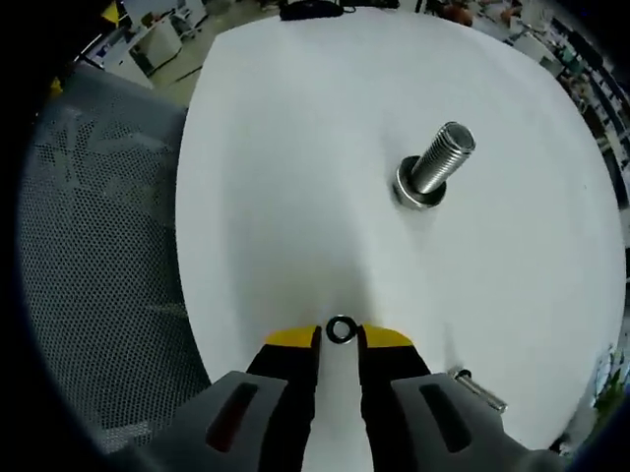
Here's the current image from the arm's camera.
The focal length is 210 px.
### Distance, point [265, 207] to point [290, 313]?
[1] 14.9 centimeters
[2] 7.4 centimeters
2

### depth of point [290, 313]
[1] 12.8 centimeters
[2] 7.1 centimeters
1

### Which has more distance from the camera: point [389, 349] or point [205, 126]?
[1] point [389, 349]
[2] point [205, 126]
2

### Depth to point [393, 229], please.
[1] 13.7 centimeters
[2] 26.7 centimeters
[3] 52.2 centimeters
1

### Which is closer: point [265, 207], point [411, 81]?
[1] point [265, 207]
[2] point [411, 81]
1

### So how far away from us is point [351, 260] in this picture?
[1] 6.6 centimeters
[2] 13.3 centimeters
2

